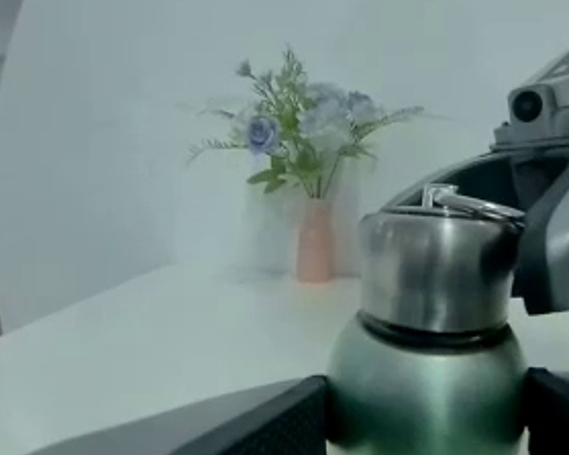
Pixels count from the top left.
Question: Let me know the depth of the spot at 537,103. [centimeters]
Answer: Approximately 11.9 centimeters

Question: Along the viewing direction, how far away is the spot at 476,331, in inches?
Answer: Approximately 3.1 inches

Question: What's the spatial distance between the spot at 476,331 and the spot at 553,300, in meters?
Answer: Approximately 0.032 meters

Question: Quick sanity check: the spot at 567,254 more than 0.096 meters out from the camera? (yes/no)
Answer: No

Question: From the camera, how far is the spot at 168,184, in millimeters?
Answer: Approximately 579 millimeters

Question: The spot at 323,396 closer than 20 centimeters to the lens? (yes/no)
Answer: Yes

